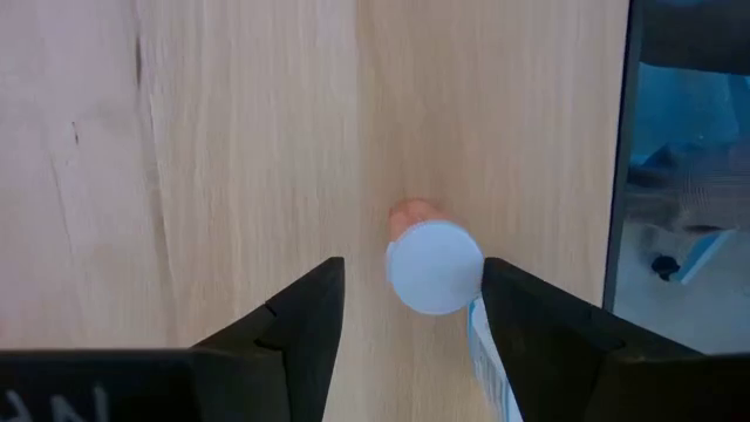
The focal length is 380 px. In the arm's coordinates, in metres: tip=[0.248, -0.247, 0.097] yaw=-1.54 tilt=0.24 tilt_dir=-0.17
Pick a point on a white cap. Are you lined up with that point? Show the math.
White cap: at (434, 257)
Where the gripper would land: (413, 280)
Gap right in the picture: about 0.005 m
Gap up in the picture: about 0.008 m
Picture right, in the arm's axes = (cos(yaw), sin(yaw)) = (cos(-1.54), sin(-1.54)) = (0.031, -1.000)
Picture up, in the arm's axes = (-sin(yaw), cos(yaw)) = (1.000, 0.031)
Move = gap right * picture right + gap up * picture up = 0.005 * (0.031, -1.000) + 0.008 * (1.000, 0.031) = (0.008, -0.005) m
New position = tip + move = (0.248, -0.247) + (0.008, -0.005) = (0.256, -0.252) m
Length of the move = sqrt(0.008^2 + (-0.005)^2) = 0.009 m
Lined up (within 0.02 m)? 0.009 < 0.02, so yes
